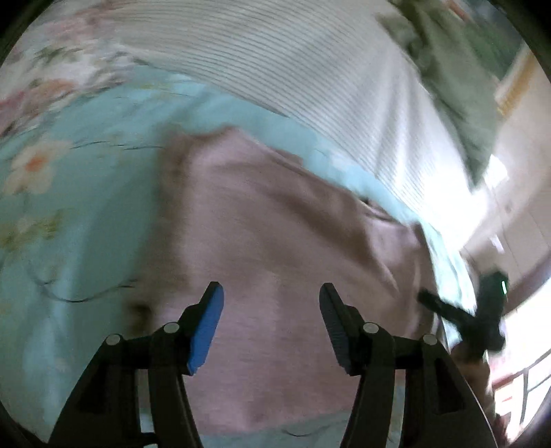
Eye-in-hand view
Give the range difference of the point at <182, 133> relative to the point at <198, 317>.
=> Approximately 14.4 centimetres.
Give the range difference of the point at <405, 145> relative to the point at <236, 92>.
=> Approximately 5.5 centimetres.
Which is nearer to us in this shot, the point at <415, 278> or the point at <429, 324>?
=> It's the point at <429, 324>.
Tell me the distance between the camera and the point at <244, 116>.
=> 30.2 centimetres.
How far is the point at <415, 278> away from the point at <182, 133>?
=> 41.8 centimetres
